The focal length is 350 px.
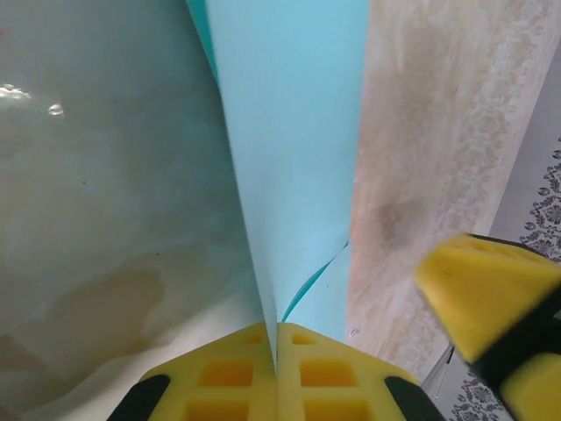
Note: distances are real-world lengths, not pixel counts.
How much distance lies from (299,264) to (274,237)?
0.073 feet

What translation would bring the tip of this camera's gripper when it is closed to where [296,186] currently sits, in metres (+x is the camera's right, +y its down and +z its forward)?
(0.006, -0.043, 0.018)

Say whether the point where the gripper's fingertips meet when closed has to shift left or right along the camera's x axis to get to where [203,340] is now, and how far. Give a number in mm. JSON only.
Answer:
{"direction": "left", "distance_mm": 22}

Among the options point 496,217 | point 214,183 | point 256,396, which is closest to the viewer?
point 256,396

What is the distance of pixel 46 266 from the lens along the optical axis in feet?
0.21

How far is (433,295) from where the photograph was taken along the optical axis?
0.422ft

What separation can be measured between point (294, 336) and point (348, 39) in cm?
9.1

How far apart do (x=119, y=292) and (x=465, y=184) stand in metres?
0.31

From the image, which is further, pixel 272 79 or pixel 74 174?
pixel 272 79

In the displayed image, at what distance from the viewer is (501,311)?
0.13 meters

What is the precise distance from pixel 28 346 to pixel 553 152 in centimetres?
67.2

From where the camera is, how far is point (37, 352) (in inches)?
2.64

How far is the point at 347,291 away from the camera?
0.574ft

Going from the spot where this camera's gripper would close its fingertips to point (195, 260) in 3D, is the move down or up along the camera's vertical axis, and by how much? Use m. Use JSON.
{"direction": "up", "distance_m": 0.022}

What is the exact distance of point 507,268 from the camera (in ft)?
0.42

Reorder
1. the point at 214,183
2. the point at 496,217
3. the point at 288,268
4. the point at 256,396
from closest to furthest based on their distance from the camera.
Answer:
the point at 256,396 → the point at 214,183 → the point at 288,268 → the point at 496,217

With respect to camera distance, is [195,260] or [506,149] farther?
[506,149]

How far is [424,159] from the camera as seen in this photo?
0.20 metres

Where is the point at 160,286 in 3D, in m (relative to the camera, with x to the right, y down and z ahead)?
(-0.028, 0.018, 0.085)

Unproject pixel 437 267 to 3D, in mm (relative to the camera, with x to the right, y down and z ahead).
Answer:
(59, 19, 124)

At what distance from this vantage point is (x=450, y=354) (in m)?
0.66

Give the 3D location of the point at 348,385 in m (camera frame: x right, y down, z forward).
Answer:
(0.015, 0.034, 0.068)

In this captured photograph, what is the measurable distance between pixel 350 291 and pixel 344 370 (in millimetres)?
111

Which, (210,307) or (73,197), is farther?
(210,307)

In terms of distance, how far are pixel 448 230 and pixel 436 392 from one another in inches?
20.10

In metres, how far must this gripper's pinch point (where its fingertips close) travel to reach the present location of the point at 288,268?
0.03

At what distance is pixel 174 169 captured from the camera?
3.05 inches
